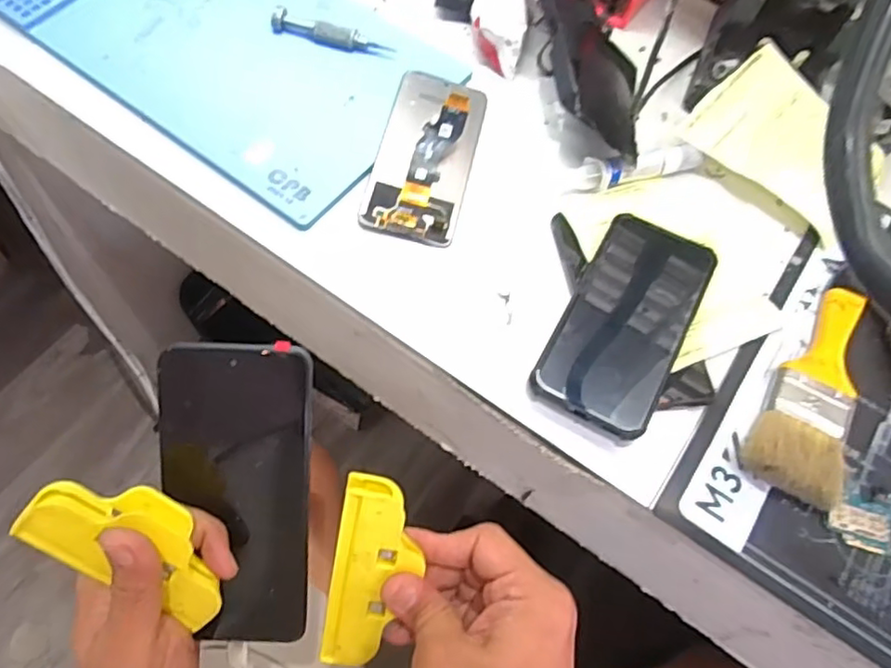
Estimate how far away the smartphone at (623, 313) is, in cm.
42.1
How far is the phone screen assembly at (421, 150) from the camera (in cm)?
47.0
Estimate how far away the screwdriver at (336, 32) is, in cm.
52.4
